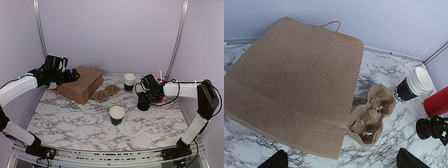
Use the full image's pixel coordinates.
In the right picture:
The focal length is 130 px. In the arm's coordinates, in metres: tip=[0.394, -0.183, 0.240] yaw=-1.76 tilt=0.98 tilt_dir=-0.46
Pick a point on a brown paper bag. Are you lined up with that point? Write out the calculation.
Brown paper bag: pixel (292, 80)
Spot straight below the gripper: (315, 155)
Error right in the image ≈ -0.054 m
Error up in the image ≈ 0.133 m
Image right, in the arm's axes = (cos(yaw), sin(yaw)) = (cos(-1.76), sin(-1.76)) = (-0.188, -0.982)
Image up, in the arm's axes = (-sin(yaw), cos(yaw)) = (0.982, -0.188)
Move = error right × image right + error up × image up = -0.054 × (-0.188, -0.982) + 0.133 × (0.982, -0.188) = (0.141, 0.028) m
Target = tip + move = (0.394, -0.183) + (0.141, 0.028) = (0.535, -0.155) m
Distance to move = √(0.141² + 0.028²) = 0.144 m
Lined up (within 0.02 m)? 0.144 ≥ 0.02, so no
